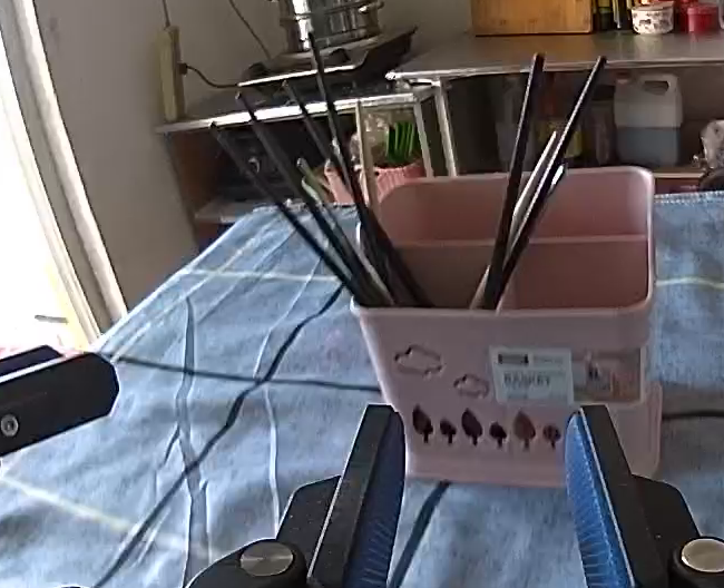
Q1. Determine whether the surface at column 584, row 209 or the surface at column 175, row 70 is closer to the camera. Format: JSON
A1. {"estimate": "surface at column 584, row 209"}

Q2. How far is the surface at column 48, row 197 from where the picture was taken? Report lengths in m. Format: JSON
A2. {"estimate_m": 1.51}

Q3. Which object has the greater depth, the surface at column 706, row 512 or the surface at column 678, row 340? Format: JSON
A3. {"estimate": "surface at column 678, row 340"}

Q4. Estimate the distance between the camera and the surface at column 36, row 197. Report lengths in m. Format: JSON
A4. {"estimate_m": 1.54}

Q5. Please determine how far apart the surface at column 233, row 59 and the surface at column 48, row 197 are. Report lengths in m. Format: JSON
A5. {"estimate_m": 0.68}

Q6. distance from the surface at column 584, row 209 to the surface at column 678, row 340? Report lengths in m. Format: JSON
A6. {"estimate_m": 0.13}

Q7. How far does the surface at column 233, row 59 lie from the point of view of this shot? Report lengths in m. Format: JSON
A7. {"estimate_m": 1.86}

